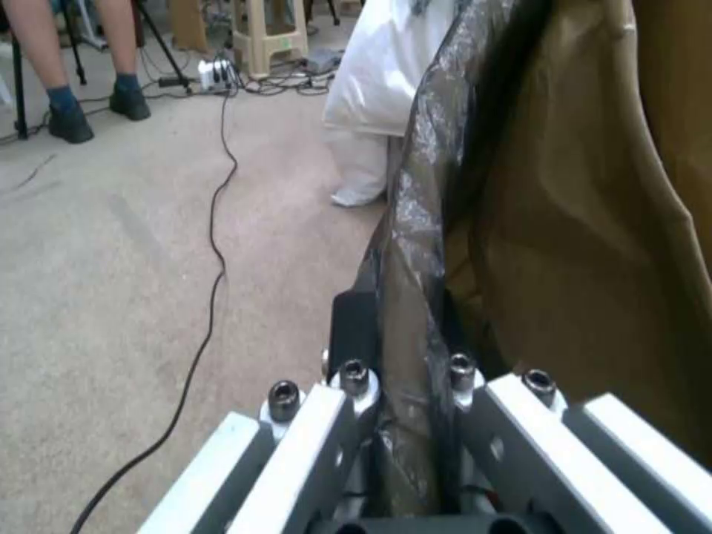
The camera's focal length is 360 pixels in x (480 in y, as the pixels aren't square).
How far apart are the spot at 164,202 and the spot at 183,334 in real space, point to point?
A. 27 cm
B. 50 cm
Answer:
B
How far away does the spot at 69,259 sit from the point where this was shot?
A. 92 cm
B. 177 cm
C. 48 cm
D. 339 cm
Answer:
A
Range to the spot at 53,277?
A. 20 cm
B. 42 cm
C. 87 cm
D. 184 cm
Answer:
C
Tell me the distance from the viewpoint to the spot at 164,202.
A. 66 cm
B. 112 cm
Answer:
B
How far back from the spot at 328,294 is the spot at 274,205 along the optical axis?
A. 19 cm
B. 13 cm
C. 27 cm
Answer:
C
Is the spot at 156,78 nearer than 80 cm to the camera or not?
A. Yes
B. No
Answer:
B
